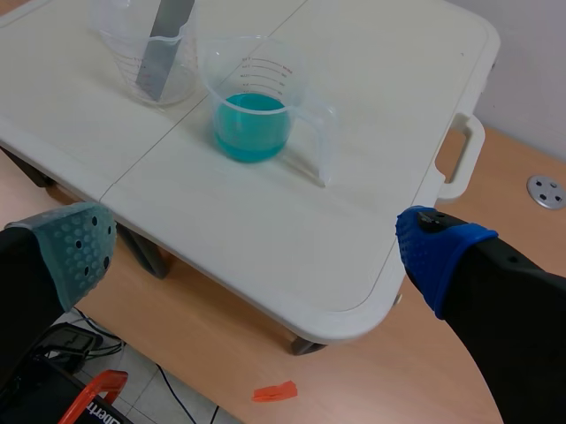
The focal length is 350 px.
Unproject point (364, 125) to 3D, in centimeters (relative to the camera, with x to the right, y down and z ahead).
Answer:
(9.0, -10.0, 40.8)

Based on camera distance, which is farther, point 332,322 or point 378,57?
point 378,57

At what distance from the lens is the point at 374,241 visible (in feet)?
1.106

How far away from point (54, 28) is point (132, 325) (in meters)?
0.397

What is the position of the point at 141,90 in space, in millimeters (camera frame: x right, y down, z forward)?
(-154, -125, 359)

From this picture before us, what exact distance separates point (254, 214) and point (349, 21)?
0.348 m

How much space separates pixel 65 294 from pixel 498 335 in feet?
0.344

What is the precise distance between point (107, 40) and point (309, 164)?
0.226 meters

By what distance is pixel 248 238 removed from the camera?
1.060 ft

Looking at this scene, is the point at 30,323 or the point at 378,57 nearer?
the point at 30,323

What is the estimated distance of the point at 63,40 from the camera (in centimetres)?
41.2

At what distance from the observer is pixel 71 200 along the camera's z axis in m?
0.557

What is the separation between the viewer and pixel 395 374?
48.9 cm

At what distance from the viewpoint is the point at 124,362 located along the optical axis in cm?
57.8

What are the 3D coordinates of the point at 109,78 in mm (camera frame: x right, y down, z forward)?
(-206, -152, 394)

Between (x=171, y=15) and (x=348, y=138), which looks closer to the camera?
(x=171, y=15)

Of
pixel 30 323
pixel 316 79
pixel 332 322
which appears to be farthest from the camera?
pixel 316 79

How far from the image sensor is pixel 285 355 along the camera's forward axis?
489 mm

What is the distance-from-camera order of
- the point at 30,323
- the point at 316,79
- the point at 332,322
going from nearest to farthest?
the point at 30,323
the point at 332,322
the point at 316,79

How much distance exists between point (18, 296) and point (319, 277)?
25.6 cm

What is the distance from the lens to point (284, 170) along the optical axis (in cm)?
36.4

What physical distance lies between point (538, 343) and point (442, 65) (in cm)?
50.3

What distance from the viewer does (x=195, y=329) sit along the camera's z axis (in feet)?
1.615
